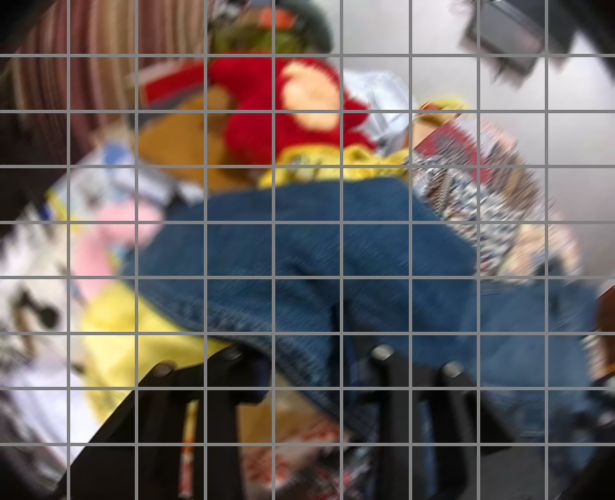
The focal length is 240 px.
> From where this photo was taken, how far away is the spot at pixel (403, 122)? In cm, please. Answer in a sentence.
It's about 55.7 cm away.
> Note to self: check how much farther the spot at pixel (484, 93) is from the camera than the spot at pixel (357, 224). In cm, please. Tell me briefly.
69.9 cm.
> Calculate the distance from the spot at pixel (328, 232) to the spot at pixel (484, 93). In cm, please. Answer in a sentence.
I'd say 147.1 cm.
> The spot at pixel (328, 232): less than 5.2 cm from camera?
no
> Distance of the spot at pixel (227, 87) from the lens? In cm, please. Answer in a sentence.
The spot at pixel (227, 87) sits about 27.8 cm away.
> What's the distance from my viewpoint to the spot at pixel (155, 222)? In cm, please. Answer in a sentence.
The spot at pixel (155, 222) sits about 29.6 cm away.
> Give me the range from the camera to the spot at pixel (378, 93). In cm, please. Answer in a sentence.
It's about 60.1 cm away.
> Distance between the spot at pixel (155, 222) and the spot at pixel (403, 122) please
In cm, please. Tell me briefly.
Best guess: 64.0 cm.
